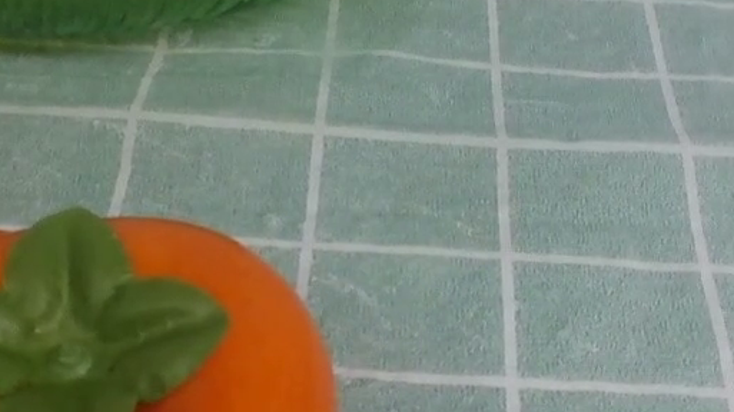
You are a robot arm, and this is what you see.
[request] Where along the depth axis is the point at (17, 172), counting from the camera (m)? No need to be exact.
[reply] Close to 0.33 m.
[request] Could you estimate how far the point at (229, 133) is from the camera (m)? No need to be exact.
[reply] It's 0.34 m away.
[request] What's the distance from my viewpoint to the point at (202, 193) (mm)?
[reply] 325 mm, roughly.
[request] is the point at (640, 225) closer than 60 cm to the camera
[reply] yep
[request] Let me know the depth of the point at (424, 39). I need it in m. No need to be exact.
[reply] Looks like 0.38 m.
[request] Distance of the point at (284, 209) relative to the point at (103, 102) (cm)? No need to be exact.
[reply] roughly 6 cm
